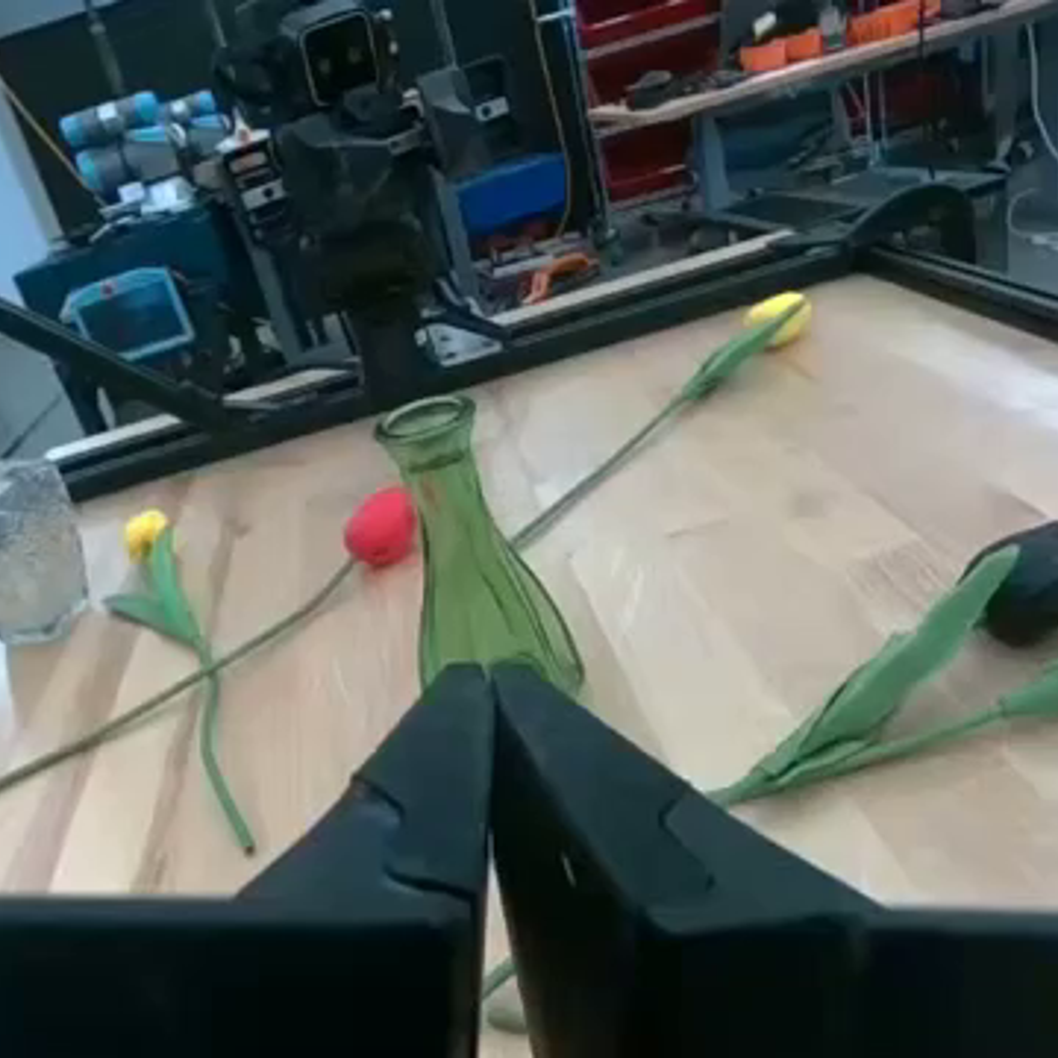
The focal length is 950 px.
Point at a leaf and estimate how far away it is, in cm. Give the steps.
Pixel: (853, 718)
Opposite edges: (804, 762), (1016, 563)
Apparent size = sqrt((1016 - 804)**2 + (762 - 563)**2) = 291 px
Physical size ~ 9.4 cm
Depth = focal length * physical size / apparent size = 950 * 9.4 / 291 = 30.7 cm
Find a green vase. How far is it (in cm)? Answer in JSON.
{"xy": [489, 615], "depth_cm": 34.2}
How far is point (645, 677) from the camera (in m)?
0.370
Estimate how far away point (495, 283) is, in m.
3.394
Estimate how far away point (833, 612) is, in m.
0.371
